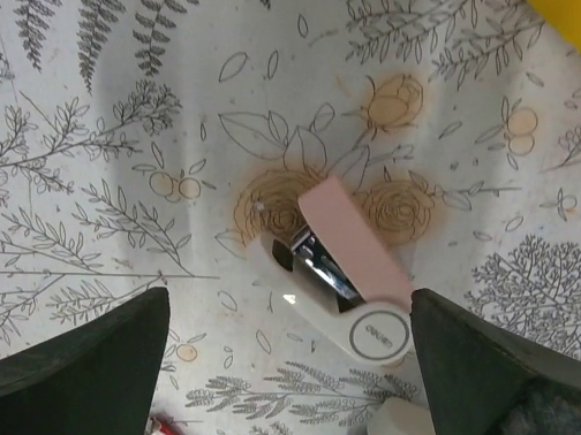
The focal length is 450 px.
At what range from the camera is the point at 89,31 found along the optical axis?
15.1cm

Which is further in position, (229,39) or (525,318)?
(525,318)

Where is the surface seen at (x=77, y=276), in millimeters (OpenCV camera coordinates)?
(-88, 25, 184)

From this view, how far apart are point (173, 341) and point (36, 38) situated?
125 millimetres

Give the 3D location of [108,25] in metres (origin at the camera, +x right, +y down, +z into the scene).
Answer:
(-0.059, -0.062, 0.150)

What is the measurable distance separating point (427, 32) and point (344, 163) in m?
0.050

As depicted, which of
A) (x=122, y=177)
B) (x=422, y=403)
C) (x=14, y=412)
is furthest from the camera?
(x=422, y=403)

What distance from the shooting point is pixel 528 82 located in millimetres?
151

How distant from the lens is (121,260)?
7.10 inches

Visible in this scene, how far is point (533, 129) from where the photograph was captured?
15.6cm

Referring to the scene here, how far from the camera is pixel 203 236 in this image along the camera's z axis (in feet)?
0.576

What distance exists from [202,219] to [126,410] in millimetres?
80

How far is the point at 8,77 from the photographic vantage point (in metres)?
0.157

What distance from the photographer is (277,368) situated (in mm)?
197

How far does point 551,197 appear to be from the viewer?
0.165m

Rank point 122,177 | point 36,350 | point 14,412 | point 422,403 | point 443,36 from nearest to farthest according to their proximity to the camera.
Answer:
point 14,412 < point 36,350 < point 443,36 < point 122,177 < point 422,403

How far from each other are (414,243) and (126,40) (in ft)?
0.408

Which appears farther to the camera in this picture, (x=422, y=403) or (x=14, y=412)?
(x=422, y=403)

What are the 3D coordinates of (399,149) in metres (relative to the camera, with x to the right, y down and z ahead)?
(0.038, -0.024, 0.160)

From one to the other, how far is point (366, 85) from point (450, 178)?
45 mm

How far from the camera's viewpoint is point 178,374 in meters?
0.200

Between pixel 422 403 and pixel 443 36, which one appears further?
pixel 422 403

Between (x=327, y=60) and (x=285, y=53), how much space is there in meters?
0.014
